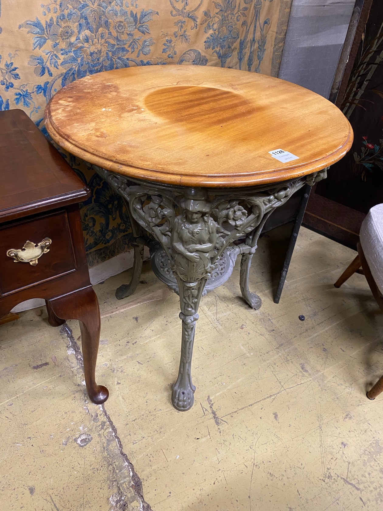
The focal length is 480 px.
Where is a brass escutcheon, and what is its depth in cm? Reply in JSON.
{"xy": [30, 252], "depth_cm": 118.3}
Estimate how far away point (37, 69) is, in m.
1.627
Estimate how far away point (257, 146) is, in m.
1.274
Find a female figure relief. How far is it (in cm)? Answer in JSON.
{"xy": [193, 241], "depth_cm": 129.7}
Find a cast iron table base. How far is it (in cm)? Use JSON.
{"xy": [197, 243], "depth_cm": 130.7}
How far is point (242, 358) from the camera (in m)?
1.895
